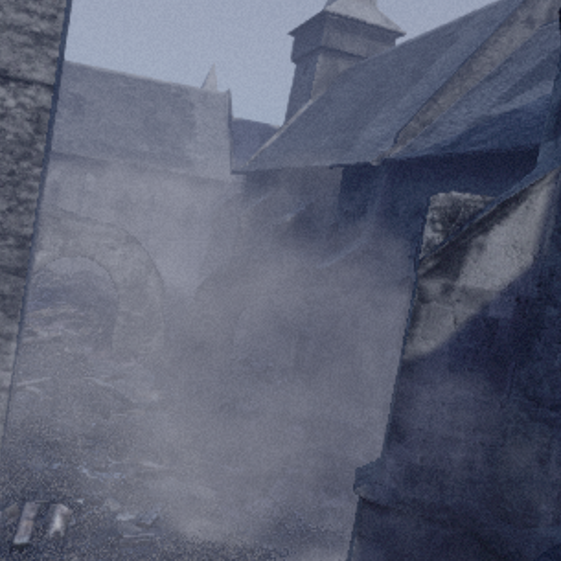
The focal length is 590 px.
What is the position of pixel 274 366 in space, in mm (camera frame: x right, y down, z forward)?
(-347, 3048, 21381)

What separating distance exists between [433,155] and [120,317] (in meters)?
10.00

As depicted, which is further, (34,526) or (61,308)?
(61,308)

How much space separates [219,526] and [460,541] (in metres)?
3.79

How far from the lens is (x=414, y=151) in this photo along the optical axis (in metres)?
16.2

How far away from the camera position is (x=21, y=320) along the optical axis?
9.63m

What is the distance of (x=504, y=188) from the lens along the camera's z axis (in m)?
13.4

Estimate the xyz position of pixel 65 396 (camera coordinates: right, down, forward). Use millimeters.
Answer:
(-5066, 2714, 13229)

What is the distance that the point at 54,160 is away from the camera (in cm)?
3342

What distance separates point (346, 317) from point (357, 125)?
7442 mm

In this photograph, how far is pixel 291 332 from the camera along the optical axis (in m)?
21.5

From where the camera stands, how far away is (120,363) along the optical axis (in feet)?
56.9

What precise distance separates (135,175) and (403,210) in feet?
74.7

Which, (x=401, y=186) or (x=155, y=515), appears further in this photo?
(x=401, y=186)

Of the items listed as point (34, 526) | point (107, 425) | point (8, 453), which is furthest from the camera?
point (107, 425)

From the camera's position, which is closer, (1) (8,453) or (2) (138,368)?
(1) (8,453)

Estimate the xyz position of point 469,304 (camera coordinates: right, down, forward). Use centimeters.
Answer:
(186, 23, 646)

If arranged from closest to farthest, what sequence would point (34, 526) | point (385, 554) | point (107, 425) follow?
1. point (385, 554)
2. point (34, 526)
3. point (107, 425)

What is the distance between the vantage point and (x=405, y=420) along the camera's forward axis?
6639 millimetres

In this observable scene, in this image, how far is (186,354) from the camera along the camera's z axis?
17577mm

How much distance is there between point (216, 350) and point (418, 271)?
1205 cm

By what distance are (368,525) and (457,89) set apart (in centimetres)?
1418

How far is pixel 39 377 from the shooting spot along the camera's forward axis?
1396 centimetres
